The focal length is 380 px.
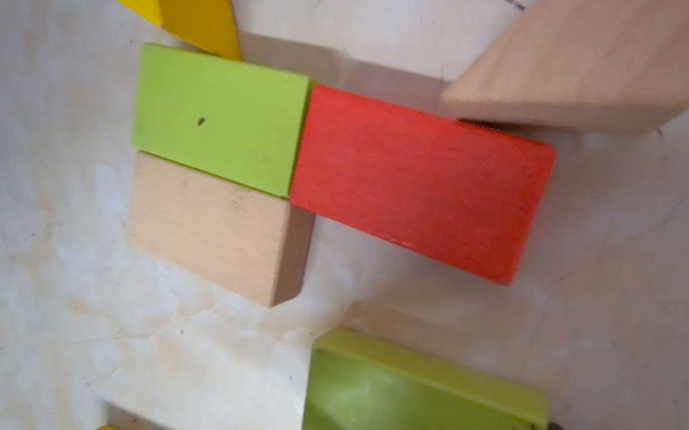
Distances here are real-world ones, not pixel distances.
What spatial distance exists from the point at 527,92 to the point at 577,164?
0.032 metres

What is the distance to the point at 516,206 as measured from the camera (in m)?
0.078

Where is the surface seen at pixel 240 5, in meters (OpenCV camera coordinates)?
(-0.031, -0.060, 0.127)

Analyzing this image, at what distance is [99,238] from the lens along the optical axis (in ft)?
0.537

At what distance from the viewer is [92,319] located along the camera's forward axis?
0.551 ft

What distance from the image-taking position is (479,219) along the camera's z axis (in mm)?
81

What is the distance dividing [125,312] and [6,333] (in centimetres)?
8.5

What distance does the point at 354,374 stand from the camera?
95 mm

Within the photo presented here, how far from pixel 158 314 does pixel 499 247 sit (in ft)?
0.420

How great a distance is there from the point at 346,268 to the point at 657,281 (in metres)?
0.078

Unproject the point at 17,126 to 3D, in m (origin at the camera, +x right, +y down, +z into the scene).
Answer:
(-0.139, -0.034, 0.184)

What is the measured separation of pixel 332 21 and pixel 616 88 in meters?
0.079

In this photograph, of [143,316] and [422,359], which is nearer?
[422,359]

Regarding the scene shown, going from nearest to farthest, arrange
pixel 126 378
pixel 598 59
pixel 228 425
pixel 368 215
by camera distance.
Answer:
pixel 598 59
pixel 368 215
pixel 228 425
pixel 126 378

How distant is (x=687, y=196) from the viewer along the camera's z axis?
0.075 metres

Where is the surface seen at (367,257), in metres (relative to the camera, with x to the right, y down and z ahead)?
(0.007, 0.012, 0.110)

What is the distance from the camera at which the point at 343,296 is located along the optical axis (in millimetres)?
113

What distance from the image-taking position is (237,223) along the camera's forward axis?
0.113 meters

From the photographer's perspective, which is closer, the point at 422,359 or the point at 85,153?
the point at 422,359

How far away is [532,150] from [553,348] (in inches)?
1.83

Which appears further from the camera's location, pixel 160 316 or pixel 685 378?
pixel 160 316

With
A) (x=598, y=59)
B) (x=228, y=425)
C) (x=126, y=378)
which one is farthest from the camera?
(x=126, y=378)

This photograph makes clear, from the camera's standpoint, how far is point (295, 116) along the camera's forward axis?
0.102 meters
